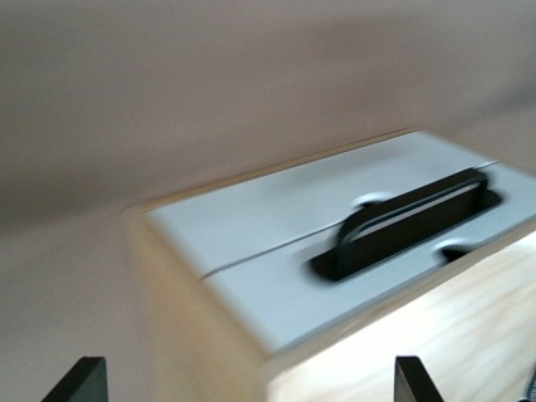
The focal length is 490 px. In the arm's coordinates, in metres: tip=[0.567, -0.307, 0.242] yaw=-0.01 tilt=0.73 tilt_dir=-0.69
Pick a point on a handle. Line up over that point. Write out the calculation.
Handle: at (385, 228)
Where the gripper would land: (64, 130)
Gap right in the picture ≈ 0.161 m
Gap up in the picture ≈ -0.059 m
Picture right, in the arm's axes = (cos(yaw), sin(yaw)) = (cos(-0.01), sin(-0.01)) = (1.000, -0.010)
Picture up, in the arm's axes = (-sin(yaw), cos(yaw)) = (0.010, 1.000)
Move = gap right × picture right + gap up × picture up = 0.161 × (1.000, -0.010) + (-0.059) × (0.010, 1.000) = (0.160, -0.061) m
New position = tip + move = (0.567, -0.307) + (0.160, -0.061) = (0.727, -0.368) m
Length of the move = √(0.160² + (-0.061)²) = 0.171 m
Lined up already (within 0.02 m)? 0.171 ≥ 0.02, so no
